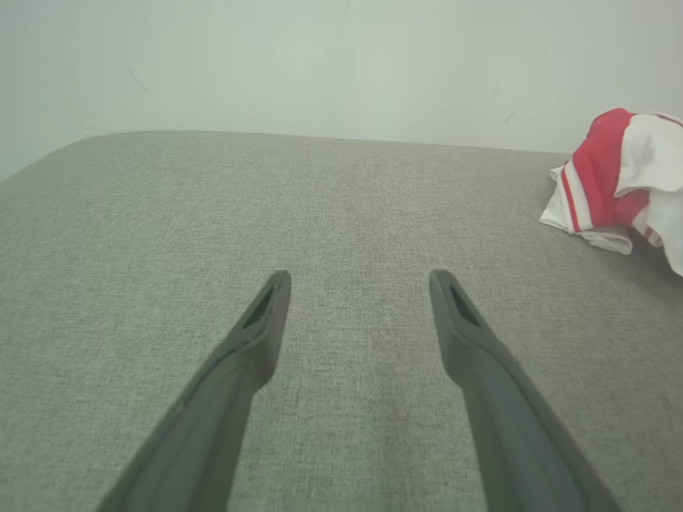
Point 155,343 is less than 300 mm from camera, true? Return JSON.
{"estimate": true}
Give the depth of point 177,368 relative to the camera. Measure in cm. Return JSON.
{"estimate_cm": 16.4}
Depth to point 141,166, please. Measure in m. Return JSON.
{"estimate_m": 0.324}
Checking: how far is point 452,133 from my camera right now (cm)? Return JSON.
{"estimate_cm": 57.7}
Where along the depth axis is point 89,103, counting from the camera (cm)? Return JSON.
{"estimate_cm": 56.1}
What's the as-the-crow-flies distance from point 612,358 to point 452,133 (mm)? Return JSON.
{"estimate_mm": 484}
